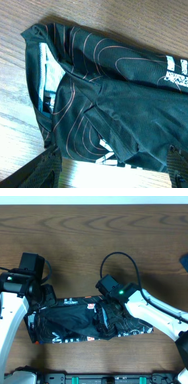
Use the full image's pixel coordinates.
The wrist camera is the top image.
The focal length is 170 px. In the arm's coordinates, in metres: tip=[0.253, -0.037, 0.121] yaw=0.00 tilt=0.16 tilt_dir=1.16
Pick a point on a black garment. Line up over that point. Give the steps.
Black garment: pixel (155, 105)
Going straight down, the gripper lands at: (107, 95)
Error right in the picture ≈ 0.060 m
Error up in the picture ≈ -0.015 m
Picture right, in the arm's axes = (cos(yaw), sin(yaw)) = (cos(0.00), sin(0.00)) = (1.000, 0.000)
Picture up, in the arm's axes = (-sin(yaw), cos(yaw)) = (0.000, 1.000)
Move = error right * picture right + error up * picture up = 0.060 * (1.000, 0.000) + (-0.015) * (0.000, 1.000) = (0.060, -0.015) m
Target = tip + move = (0.253, -0.037) + (0.060, -0.015) = (0.313, -0.052) m
Distance to move = sqrt(0.060^2 + (-0.015)^2) = 0.062 m
Lined up before the move (within 0.02 m)? 0.062 >= 0.02, so no
